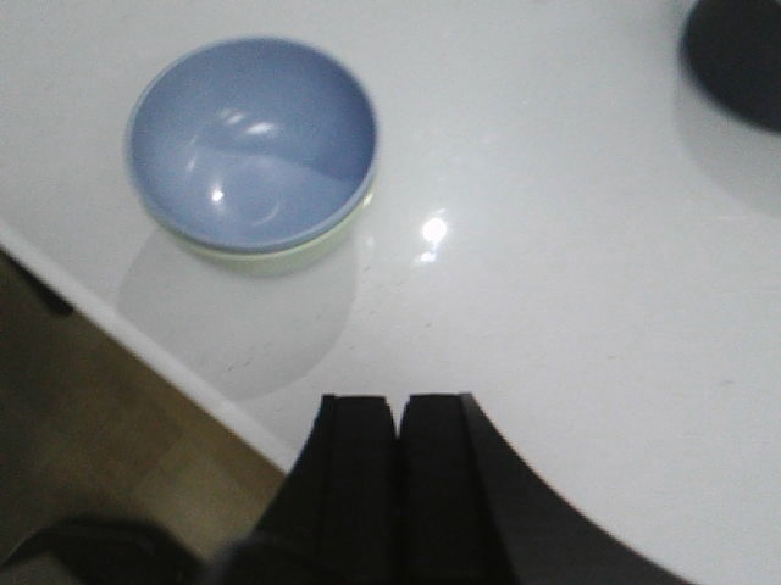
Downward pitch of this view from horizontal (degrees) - 63 degrees
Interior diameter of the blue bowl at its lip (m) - 0.128 m
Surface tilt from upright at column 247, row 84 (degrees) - 20 degrees
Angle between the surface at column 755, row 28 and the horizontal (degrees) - 81 degrees
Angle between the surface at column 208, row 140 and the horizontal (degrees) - 48 degrees
